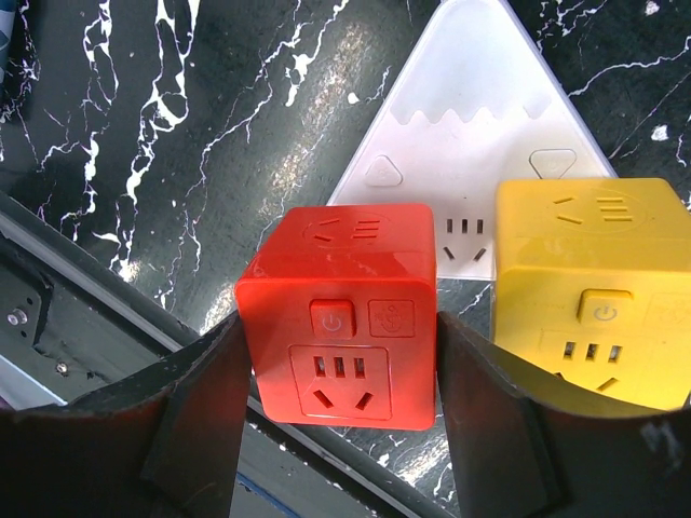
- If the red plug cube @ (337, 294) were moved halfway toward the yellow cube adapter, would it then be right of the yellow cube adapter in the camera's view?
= no
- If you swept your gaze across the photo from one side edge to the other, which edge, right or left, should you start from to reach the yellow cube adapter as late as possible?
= left
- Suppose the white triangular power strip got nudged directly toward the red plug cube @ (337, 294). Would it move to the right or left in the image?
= left
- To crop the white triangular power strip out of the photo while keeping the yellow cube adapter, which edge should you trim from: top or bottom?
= top
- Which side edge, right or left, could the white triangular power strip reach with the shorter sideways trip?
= right
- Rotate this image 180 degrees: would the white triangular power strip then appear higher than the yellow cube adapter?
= no
